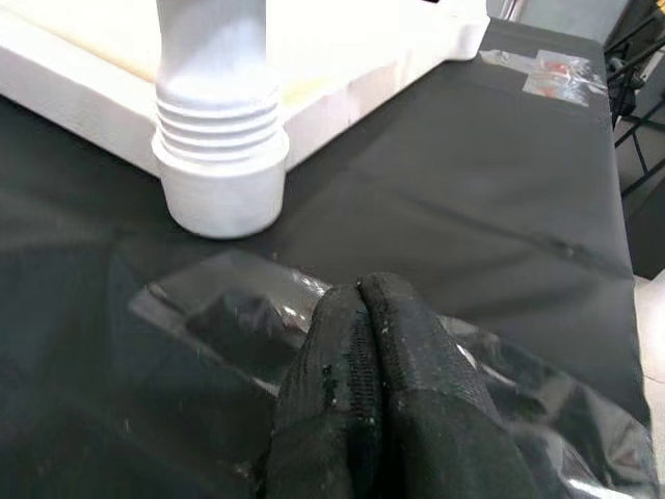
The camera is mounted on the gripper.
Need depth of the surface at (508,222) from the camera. Depth: 23.4 centimetres.
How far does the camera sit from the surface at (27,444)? 11.8 centimetres.
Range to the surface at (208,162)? It's about 16.3 centimetres away.
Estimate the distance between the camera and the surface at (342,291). It's 8.9 centimetres away.
